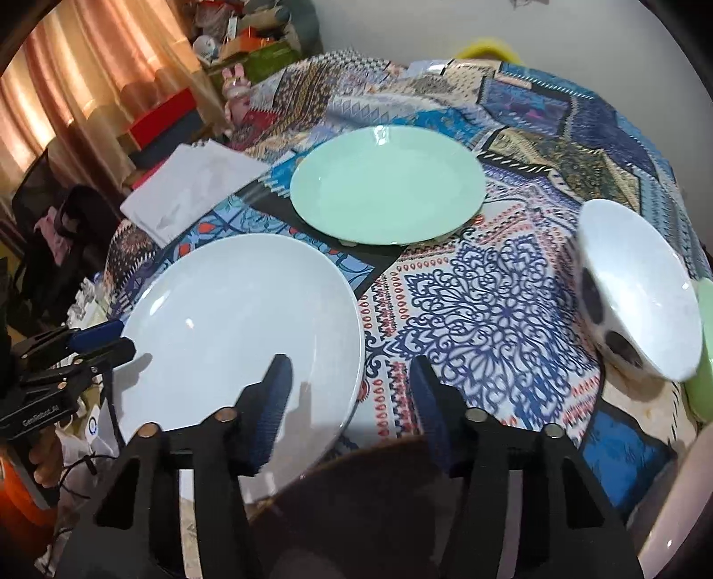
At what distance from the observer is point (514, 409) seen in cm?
11.1

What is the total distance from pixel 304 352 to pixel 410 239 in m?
0.11

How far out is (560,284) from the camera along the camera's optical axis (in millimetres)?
150

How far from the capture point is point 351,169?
0.27 meters

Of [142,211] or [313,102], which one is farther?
[313,102]

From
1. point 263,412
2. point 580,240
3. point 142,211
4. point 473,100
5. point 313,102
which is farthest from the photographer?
point 313,102

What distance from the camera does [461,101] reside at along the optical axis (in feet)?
1.35

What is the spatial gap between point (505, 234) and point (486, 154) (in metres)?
0.13

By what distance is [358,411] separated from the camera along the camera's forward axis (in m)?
0.14

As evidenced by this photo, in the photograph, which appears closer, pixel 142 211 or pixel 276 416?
pixel 276 416

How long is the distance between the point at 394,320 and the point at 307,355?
0.190 ft

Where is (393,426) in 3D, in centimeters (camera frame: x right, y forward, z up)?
(2.3, 12.8, -6.6)

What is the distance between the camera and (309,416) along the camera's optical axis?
0.454 ft

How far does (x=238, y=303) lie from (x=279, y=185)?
0.468 ft

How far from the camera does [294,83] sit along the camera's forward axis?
624mm

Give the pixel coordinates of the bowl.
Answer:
(637,293)

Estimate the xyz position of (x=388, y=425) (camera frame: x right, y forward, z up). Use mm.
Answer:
(20, 130, -66)

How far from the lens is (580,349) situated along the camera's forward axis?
0.12m

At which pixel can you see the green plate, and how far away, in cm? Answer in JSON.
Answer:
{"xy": [387, 185], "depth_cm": 24.5}
